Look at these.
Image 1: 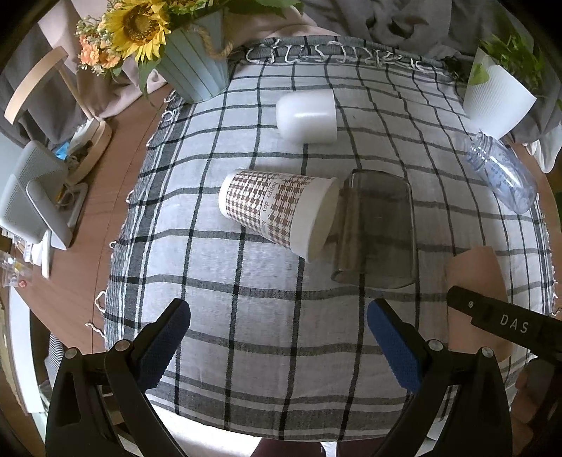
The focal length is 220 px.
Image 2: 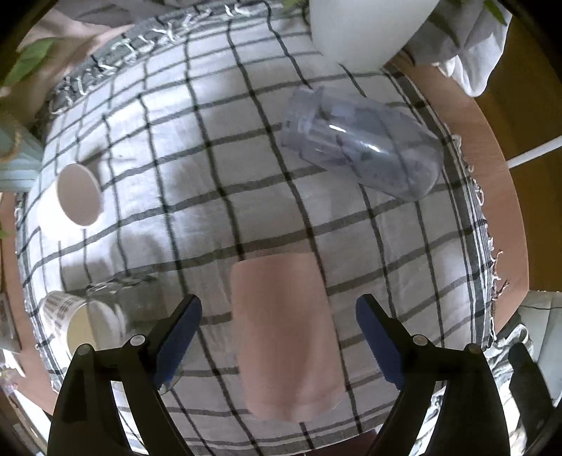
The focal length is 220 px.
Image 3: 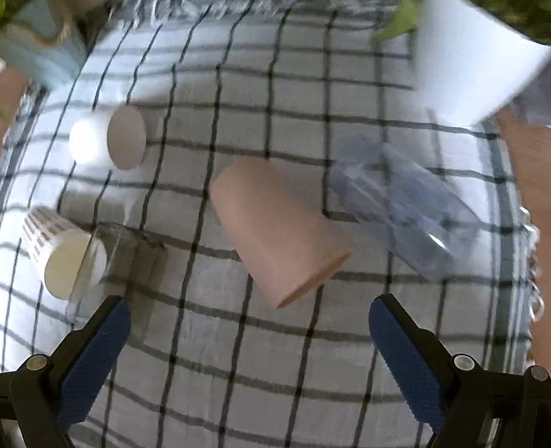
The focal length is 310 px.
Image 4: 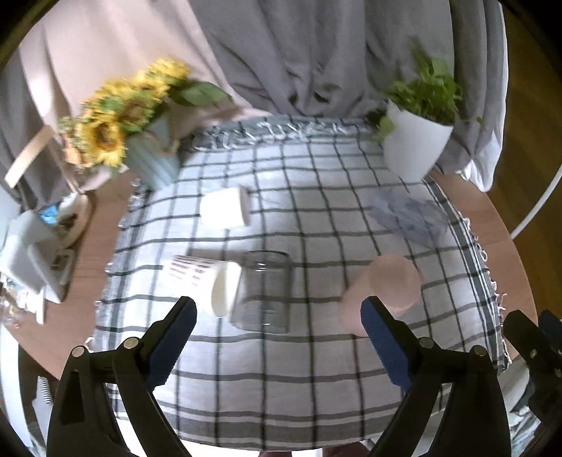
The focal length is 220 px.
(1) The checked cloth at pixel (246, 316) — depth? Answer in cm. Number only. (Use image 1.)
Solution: 19.5
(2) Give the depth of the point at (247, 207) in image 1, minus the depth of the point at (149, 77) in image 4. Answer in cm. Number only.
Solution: -8.2
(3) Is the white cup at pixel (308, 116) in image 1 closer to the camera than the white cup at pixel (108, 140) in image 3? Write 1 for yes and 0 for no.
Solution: 1
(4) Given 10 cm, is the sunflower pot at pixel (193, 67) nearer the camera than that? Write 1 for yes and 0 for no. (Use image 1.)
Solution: 0
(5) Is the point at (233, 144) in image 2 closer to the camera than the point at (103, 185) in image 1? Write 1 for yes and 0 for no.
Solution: 1
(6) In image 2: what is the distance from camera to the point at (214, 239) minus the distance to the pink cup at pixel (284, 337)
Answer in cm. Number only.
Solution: 3.2
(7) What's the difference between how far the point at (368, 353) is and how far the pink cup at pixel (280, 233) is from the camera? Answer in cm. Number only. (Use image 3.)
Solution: 3.3
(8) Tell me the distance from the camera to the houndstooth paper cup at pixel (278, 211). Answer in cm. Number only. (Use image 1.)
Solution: 15.8
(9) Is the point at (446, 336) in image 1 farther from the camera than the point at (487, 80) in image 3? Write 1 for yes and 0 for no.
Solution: 0
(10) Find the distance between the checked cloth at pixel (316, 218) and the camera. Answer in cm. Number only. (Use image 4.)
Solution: 35.5
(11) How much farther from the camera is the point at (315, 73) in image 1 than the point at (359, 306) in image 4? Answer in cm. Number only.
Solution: 11.0
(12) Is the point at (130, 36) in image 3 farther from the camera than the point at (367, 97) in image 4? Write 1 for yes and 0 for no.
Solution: 0
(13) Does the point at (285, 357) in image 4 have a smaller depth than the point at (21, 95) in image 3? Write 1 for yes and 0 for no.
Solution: 1
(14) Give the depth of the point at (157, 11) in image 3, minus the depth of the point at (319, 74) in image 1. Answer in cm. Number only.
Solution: 6.1
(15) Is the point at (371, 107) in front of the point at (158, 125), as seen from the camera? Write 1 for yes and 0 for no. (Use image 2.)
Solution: 1
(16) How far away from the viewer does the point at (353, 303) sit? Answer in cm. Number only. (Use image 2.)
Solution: 17.7
